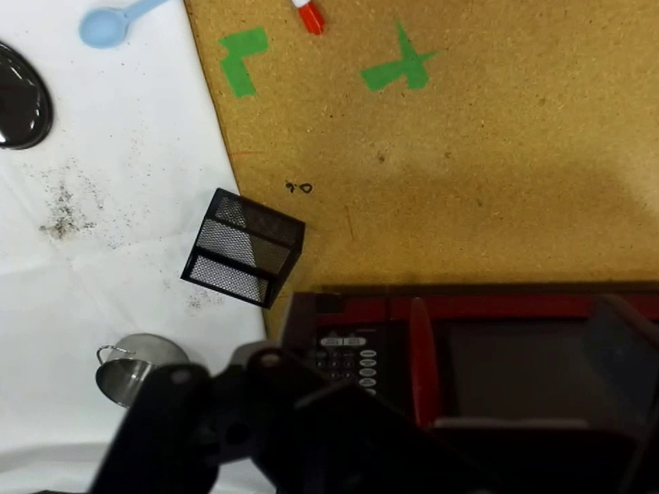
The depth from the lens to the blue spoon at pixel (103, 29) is 500 mm.
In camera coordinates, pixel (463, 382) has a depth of 508 mm.
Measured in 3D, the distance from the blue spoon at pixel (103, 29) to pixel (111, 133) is 111 mm.
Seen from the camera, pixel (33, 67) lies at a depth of 531 mm.
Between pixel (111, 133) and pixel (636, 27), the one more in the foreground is pixel (636, 27).
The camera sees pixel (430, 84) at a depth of 502 mm.
